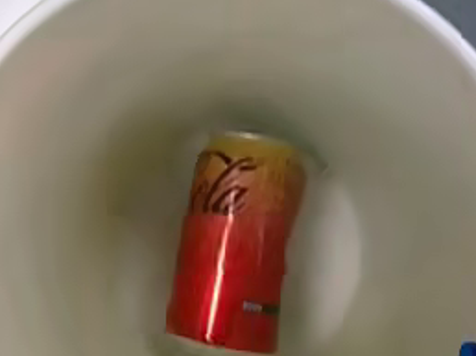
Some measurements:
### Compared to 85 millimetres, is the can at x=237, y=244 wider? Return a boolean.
False

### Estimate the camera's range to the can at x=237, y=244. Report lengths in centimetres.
Roughly 38.1 centimetres

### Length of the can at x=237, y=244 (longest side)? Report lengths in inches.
Roughly 4.5 inches

